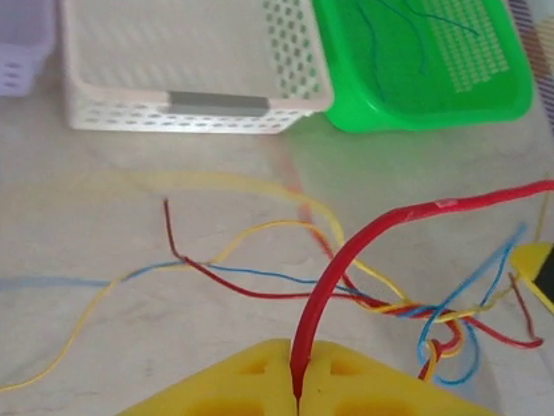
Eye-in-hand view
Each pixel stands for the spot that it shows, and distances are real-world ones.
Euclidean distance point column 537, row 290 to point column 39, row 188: 38.1 centimeters
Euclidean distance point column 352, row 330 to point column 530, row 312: 25.0 centimeters
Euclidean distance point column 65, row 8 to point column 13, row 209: 14.5 centimeters
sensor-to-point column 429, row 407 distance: 6.9 centimeters
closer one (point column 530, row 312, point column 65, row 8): point column 65, row 8
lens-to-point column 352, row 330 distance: 47.5 centimeters
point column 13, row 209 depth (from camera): 37.4 centimeters
